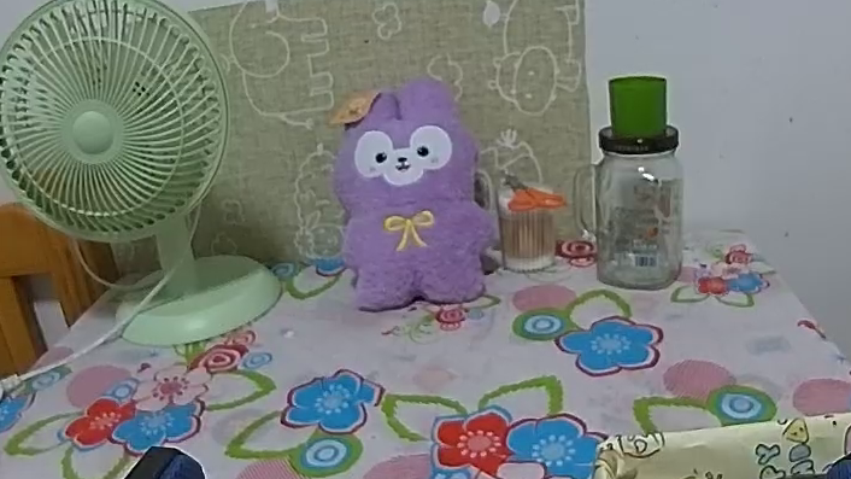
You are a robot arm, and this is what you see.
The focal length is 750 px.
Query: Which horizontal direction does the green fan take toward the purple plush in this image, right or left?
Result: Right
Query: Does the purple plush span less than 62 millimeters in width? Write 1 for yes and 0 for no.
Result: 0
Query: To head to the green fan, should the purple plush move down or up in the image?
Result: Up
